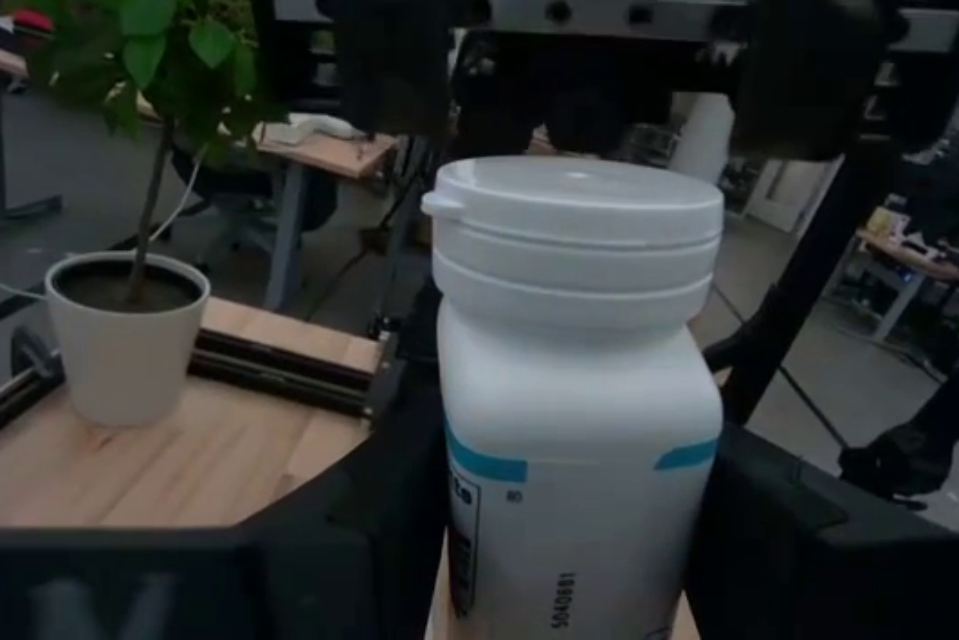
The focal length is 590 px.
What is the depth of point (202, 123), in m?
0.431
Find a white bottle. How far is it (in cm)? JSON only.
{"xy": [577, 240], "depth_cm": 7.4}
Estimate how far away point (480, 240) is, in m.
0.077
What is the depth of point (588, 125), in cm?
17.2
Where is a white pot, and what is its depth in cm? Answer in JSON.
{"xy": [125, 350], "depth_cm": 52.9}
